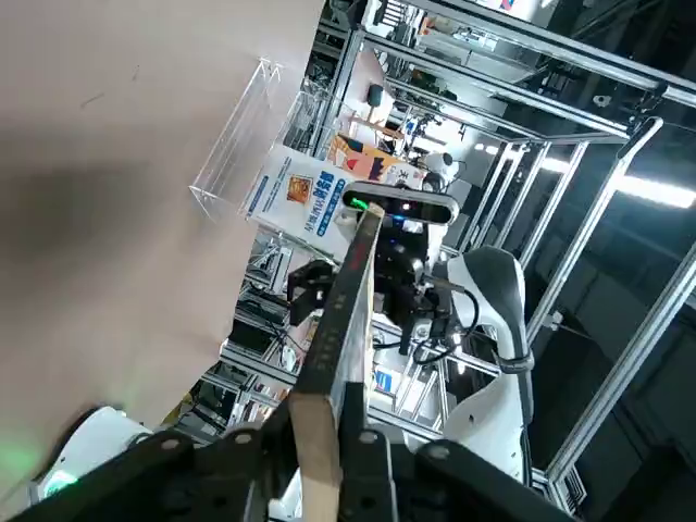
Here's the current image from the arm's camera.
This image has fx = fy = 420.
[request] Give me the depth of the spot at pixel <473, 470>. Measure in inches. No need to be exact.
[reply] Estimated at 4 in.
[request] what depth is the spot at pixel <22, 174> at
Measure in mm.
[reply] It's roughly 420 mm from the lens.
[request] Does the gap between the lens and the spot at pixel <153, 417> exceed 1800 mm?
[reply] no
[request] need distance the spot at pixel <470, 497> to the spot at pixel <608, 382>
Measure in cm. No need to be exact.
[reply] approx 136 cm
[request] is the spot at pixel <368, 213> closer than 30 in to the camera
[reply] yes
